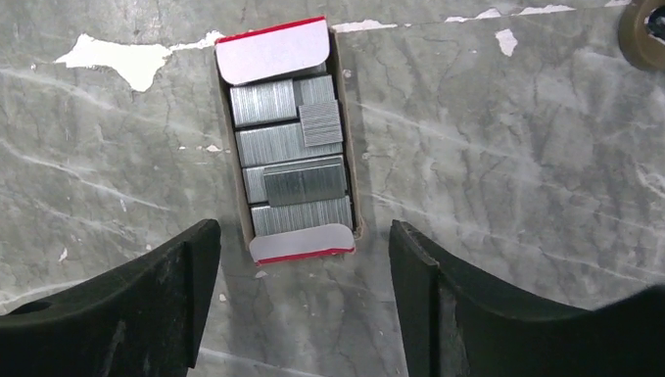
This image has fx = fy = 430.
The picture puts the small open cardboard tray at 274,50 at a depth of 12.6 cm.
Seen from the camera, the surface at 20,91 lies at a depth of 14.3 cm.
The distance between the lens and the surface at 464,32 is 14.1 cm.
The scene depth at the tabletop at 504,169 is 15.2 cm.
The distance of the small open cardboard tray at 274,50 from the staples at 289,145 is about 3.0 cm.
